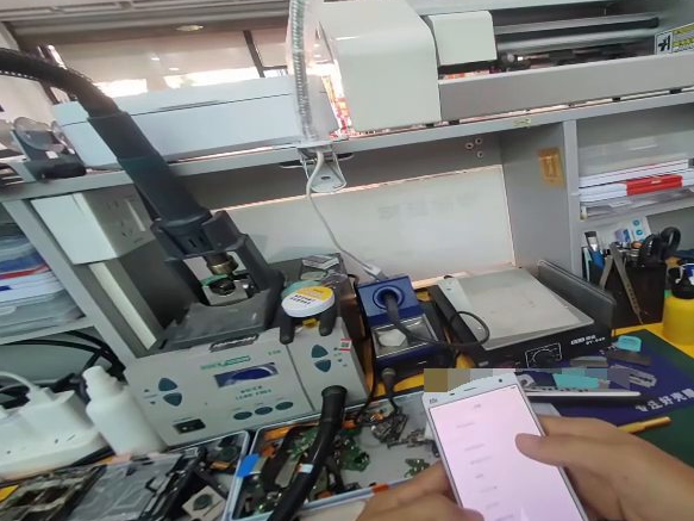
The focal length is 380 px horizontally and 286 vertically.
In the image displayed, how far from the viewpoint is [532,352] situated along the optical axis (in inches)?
15.51

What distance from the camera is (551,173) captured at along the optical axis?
40.7 cm

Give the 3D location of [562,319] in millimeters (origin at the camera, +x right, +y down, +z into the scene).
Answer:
(237, 87, 395)

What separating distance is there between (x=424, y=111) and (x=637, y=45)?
327mm

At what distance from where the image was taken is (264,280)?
16.86 inches

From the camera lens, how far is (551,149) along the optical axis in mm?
385

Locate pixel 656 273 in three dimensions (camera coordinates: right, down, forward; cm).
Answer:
(35.9, 2.4, 38.7)

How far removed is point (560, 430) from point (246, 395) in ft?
0.91

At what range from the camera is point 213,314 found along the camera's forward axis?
427 mm

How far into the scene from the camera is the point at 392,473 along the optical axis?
1.158 ft

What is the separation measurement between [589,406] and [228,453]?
33.7cm

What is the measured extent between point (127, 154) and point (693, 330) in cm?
59.4

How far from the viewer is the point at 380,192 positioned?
1.870 ft

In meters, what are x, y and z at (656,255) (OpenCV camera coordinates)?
(0.341, -0.004, 0.365)

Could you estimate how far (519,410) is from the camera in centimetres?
25.2

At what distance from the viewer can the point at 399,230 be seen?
0.61 metres

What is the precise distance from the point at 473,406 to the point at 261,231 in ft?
1.49
